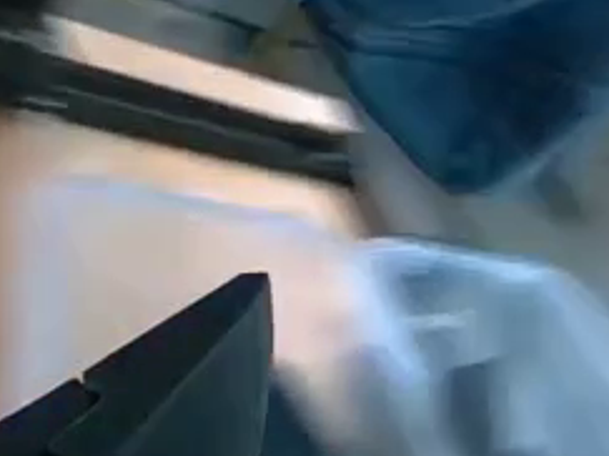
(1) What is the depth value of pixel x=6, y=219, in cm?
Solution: 59.9 cm.
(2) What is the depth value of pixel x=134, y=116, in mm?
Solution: 763 mm.
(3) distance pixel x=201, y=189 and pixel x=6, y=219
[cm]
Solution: 18.5 cm.
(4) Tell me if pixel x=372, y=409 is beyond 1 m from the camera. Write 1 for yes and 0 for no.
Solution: 0
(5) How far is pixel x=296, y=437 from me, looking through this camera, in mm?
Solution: 458 mm.
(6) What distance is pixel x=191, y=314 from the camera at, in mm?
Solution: 93 mm.
